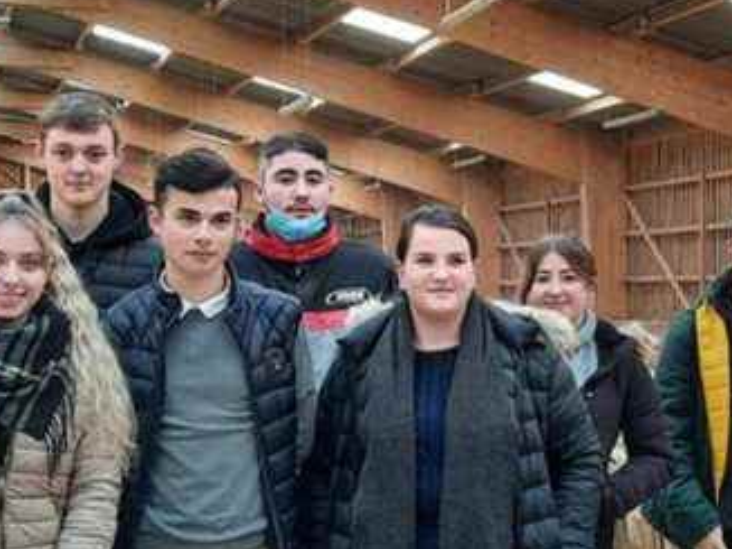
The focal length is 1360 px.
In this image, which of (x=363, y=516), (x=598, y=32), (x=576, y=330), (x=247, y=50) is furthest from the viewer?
(x=247, y=50)

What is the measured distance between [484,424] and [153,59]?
20041 millimetres

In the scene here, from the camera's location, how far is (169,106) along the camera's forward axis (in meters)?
22.3

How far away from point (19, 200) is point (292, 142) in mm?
888

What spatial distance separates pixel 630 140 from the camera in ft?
63.0

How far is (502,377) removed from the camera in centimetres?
271

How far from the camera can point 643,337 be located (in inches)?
143

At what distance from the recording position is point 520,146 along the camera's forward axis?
62.2ft

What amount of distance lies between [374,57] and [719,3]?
6.58m

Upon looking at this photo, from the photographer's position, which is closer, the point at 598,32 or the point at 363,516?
the point at 363,516

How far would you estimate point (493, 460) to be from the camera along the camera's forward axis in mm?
2624

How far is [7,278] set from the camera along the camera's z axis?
287 centimetres

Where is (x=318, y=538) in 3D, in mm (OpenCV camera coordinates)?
(-93, 538, 2808)

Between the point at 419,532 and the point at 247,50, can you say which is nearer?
the point at 419,532

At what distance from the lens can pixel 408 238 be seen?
2.83 m

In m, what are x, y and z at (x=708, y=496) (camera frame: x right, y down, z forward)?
(0.86, 0.56, 3.38)

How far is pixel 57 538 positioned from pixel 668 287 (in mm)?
16261

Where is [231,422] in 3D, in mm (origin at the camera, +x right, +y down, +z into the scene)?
(-281, 312, 2929)

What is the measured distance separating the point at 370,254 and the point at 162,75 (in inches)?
760

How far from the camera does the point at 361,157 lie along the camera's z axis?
2298 centimetres

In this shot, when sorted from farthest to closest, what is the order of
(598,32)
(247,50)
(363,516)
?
(247,50)
(598,32)
(363,516)

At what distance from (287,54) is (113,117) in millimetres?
14955

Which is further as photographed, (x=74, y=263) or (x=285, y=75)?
(x=285, y=75)
